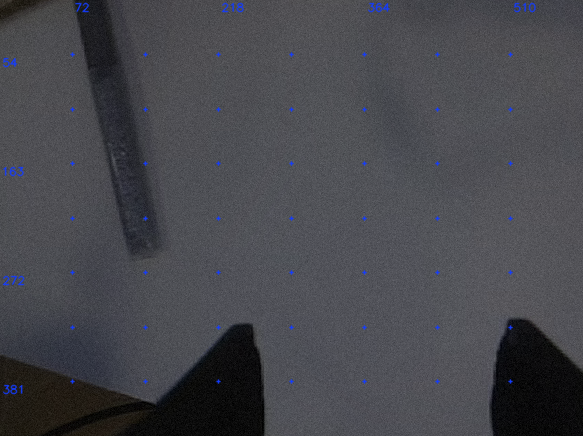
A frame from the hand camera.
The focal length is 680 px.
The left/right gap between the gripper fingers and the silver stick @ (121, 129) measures 121 millimeters to the left.
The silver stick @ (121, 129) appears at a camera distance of 337 millimeters.
